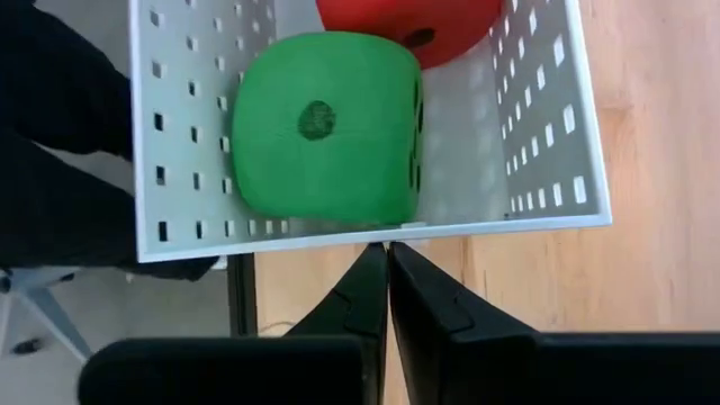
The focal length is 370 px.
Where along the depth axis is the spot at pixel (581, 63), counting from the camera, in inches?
Close to 4 in.
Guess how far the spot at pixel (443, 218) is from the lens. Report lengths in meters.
Close to 0.21 m.
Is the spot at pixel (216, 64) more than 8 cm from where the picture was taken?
yes
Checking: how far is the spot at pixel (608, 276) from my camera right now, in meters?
Around 0.19 m.
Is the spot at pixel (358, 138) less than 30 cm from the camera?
yes
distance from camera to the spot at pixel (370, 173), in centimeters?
It's roughly 15 cm from the lens.
